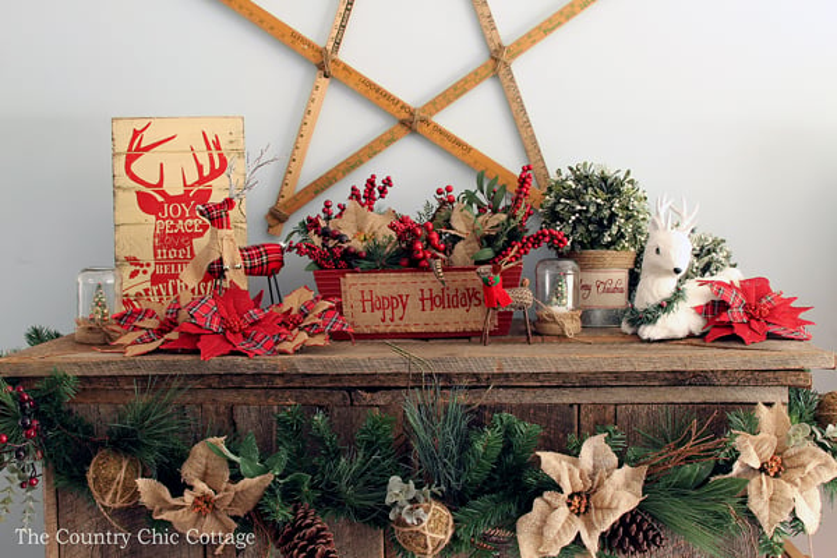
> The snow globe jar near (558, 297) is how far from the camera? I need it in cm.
154.9 cm
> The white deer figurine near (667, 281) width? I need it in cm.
17.6 cm
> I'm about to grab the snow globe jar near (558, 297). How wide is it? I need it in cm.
8.1 cm
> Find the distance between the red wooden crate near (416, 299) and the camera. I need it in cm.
148.7 cm
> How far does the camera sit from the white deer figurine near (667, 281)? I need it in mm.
1489 mm
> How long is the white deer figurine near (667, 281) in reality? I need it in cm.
24.9 cm
